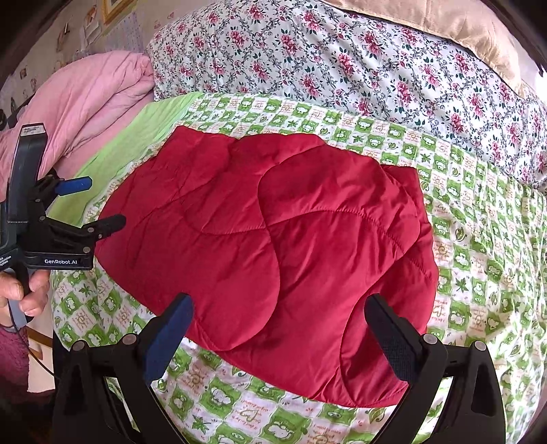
Prompt: Need the closer of the spot at pixel (x=289, y=398) and the spot at pixel (x=431, y=128) to the camera.
Response: The spot at pixel (x=289, y=398) is the nearer one.

Prompt: Need the closer of the spot at pixel (x=320, y=56) and the spot at pixel (x=243, y=364) to the camera.
Response: The spot at pixel (x=243, y=364) is the nearer one.

Prompt: Need the closer of the spot at pixel (x=397, y=132) and the spot at pixel (x=428, y=257) to the camera.
Response: The spot at pixel (x=428, y=257) is the nearer one.

Prompt: From this vantage point, how far off is the spot at pixel (x=167, y=393) (cm)?
Response: Looks like 18.3 cm.

Prompt: How far apart are the spot at pixel (x=428, y=257) and the spot at pixel (x=320, y=56) in real space, point to point (cm)?
Response: The distance is about 47.4 cm.

